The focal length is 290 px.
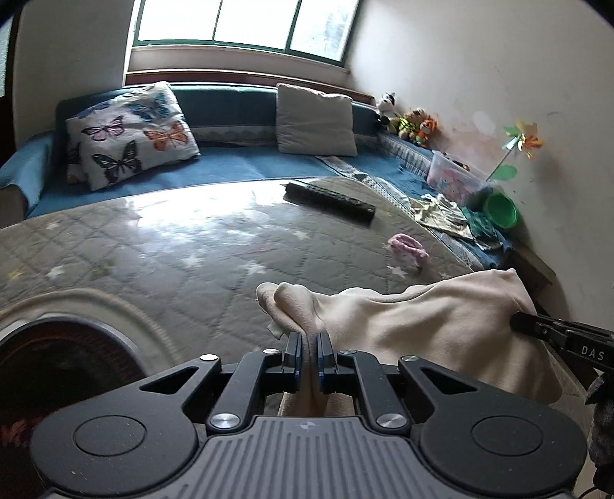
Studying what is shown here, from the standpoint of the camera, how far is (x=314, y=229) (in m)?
0.41

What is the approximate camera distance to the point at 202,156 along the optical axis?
4.392 ft

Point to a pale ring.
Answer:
(70, 329)

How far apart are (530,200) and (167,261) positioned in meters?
1.88

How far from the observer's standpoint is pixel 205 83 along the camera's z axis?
4.713ft

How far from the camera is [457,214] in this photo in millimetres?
1343

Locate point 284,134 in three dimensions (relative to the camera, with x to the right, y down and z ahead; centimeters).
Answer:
(-15.4, -84.5, 163.1)

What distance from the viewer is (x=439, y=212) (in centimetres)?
136.8

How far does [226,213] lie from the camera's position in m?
0.39

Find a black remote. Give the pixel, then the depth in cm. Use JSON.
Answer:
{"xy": [329, 199], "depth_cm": 46.8}

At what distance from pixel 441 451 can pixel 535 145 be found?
1810mm

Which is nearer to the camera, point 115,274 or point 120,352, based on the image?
point 120,352

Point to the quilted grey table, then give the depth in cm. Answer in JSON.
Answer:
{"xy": [184, 245], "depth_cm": 31.6}

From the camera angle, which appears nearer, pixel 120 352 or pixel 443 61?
pixel 120 352

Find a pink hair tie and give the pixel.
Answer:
(405, 245)

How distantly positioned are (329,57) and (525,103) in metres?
1.93

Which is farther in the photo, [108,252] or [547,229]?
[547,229]

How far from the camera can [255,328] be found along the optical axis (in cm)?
25.6

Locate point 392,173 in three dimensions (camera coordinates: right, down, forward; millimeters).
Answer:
(540, -631, 1727)

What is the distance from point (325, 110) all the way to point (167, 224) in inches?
65.72

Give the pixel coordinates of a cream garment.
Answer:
(429,325)

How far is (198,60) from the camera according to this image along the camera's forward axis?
1635mm
